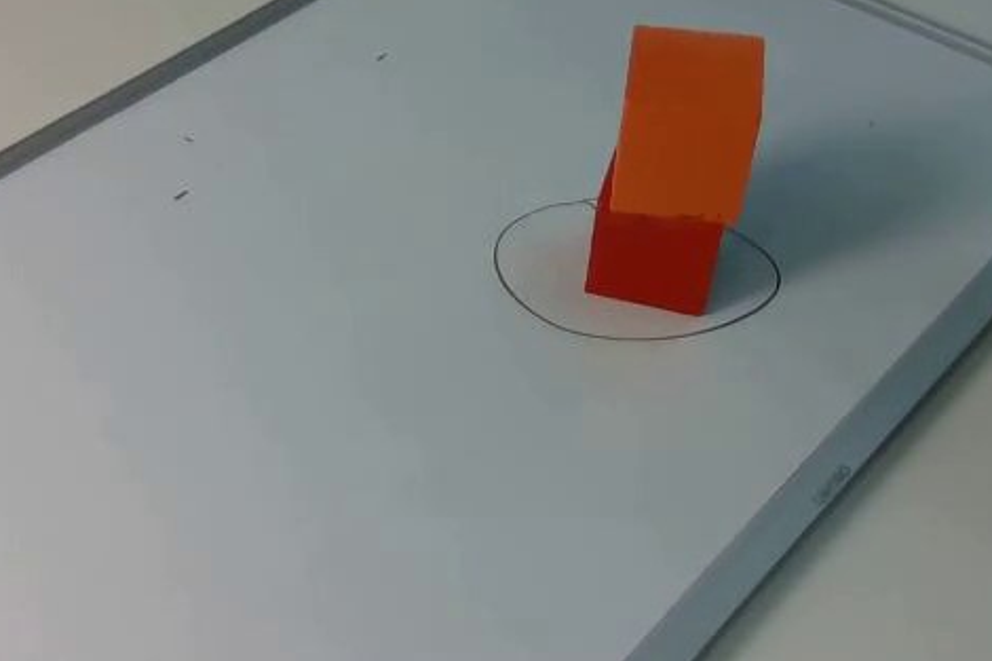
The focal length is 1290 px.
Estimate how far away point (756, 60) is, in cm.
47.2
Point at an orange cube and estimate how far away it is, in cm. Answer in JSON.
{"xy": [693, 121], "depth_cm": 46.7}
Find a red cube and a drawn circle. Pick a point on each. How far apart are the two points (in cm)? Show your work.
Red cube: at (655, 262), depth ≈ 51.3 cm
Drawn circle: at (535, 296), depth ≈ 53.7 cm
Difference in the image plane ≈ 4.8 cm
Depth difference = 53.7 - 51.3 = 2.4 cm
Straight-line distance = √(difference in the image plane² + depth difference²) = √(4.8² + 2.4²) = 5.4 cm
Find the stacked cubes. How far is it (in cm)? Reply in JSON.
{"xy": [672, 172], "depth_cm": 48.1}
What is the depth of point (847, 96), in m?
0.633
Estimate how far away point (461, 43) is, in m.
0.661
